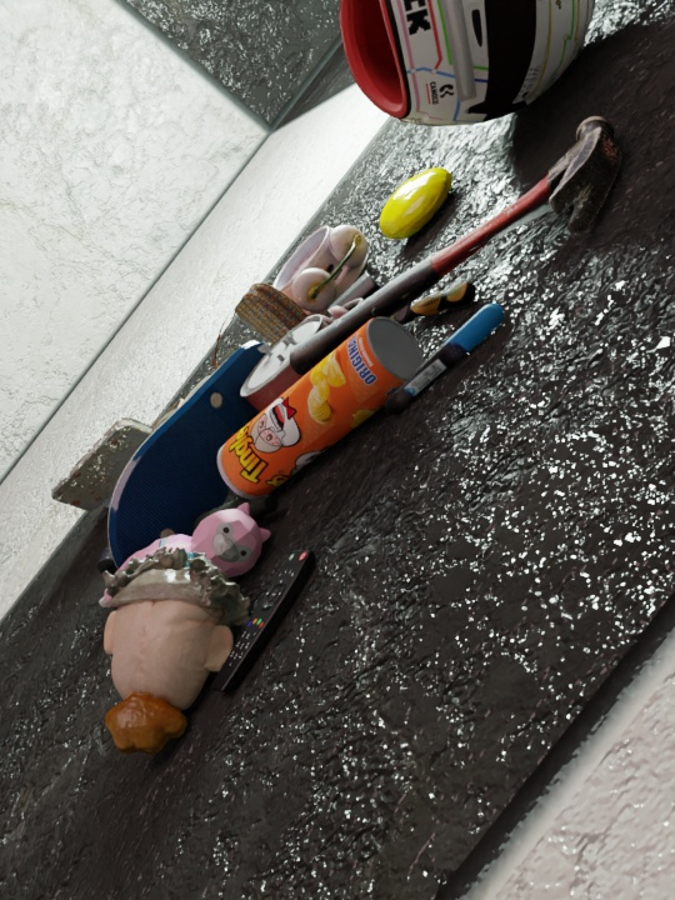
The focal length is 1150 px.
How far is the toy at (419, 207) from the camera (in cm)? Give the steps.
Edge pixels: (382, 234), (447, 170)
Physical span parallel to the image plane ≈ 9.8 cm
Span in the image = sqrt((447 - 382)^2 + (234 - 170)^2) = 91 px
Distance = focal length * physical span / span in the image = 1150 * 9.8 / 91 = 123.8 cm
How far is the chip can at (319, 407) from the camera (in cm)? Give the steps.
Edge pixels: (227, 486), (411, 334)
Physical span parallel to the image plane ≈ 20.7 cm
Span in the image = sqrt((411 - 227)^2 + (486 - 334)^2) = 239 px
Distance = focal length * physical span / span in the image = 1150 * 20.7 / 239 = 99.6 cm
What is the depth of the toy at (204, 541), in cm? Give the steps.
Edge pixels: (109, 587), (254, 519)
Physical span parallel to the image plane ≈ 14.2 cm
Span in the image = sqrt((254 - 109)^2 + (587 - 519)^2) = 160 px
Distance = focal length * physical span / span in the image = 1150 * 14.2 / 160 = 102.1 cm
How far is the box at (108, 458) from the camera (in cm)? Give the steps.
Edge pixels: (145, 424), (70, 505)
Physical span parallel to the image plane ≈ 15.3 cm
Span in the image = sqrt((145 - 70)^2 + (505 - 424)^2) = 110 px
Distance = focal length * physical span / span in the image = 1150 * 15.3 / 110 = 160.0 cm
